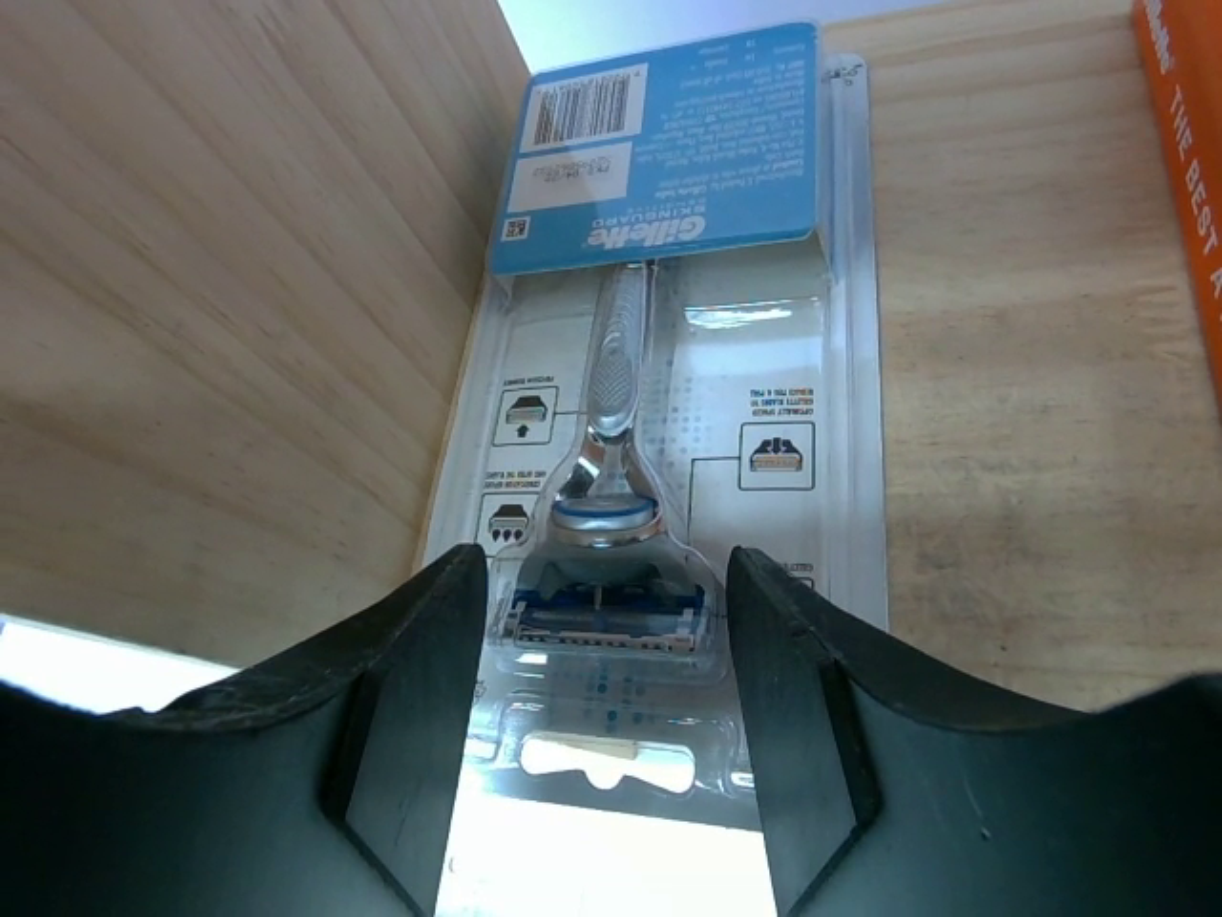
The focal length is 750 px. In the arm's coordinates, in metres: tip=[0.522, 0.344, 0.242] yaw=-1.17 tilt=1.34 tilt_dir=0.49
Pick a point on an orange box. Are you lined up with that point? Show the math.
Orange box: at (1190, 85)
Spot straight below the gripper: (599, 556)
Gap right in the image: about 0.129 m
Gap up in the image: about 0.087 m
Image right, in the arm's axes = (cos(yaw), sin(yaw)) = (cos(-1.17), sin(-1.17)) = (0.390, -0.921)
Image up, in the arm's axes = (-sin(yaw), cos(yaw)) = (0.921, 0.390)
Move = gap right * image right + gap up * image up = 0.129 * (0.390, -0.921) + 0.087 * (0.921, 0.390) = (0.130, -0.085) m
Target = tip + move = (0.522, 0.344) + (0.130, -0.085) = (0.652, 0.259) m
Length of the move = sqrt(0.130^2 + (-0.085)^2) = 0.155 m
Lined up (within 0.02 m)? 0.155 >= 0.02, so no
